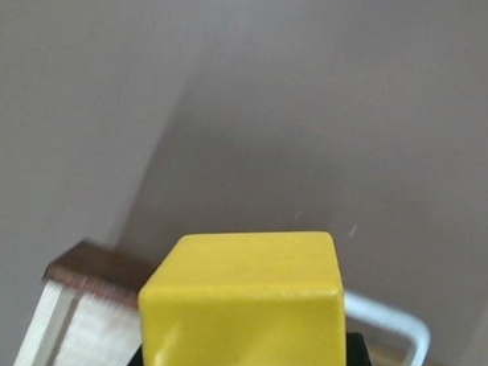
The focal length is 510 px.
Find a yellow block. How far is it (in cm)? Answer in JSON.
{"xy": [241, 308], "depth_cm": 11.9}
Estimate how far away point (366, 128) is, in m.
0.465
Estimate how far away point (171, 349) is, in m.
0.122
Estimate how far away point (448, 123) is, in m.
0.472
